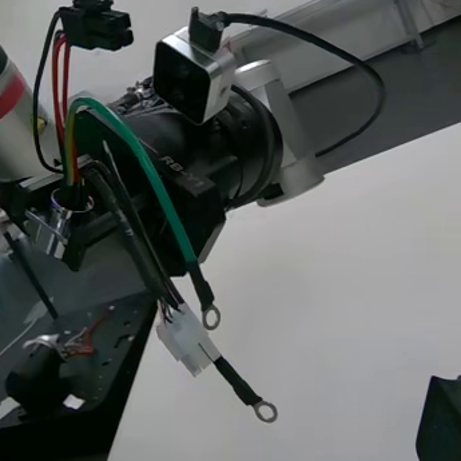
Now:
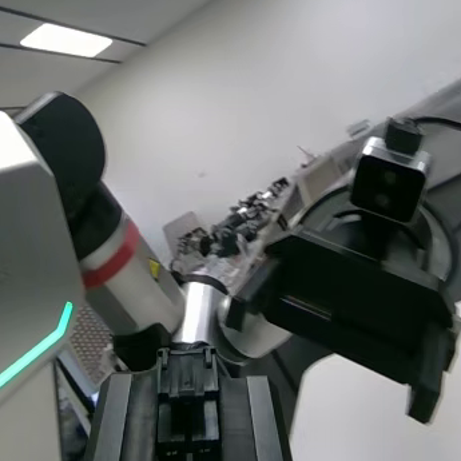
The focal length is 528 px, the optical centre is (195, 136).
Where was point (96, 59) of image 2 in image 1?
out of view
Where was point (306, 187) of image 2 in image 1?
hidden
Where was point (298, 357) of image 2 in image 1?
hidden
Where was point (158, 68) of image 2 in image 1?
out of view
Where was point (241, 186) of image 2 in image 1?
[139, 67]
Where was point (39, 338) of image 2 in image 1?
out of view
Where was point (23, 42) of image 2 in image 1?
out of view
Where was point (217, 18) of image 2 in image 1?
out of view
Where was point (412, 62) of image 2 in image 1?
out of view
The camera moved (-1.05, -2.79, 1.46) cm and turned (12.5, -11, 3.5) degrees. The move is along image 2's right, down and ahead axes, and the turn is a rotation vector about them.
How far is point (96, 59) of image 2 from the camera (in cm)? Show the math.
Match in image 1: out of view, so can't triangulate
Depth by eye ~ 535.0 cm
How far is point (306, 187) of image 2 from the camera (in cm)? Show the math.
Match in image 1: hidden, so can't triangulate
Depth by eye ~ 300.7 cm
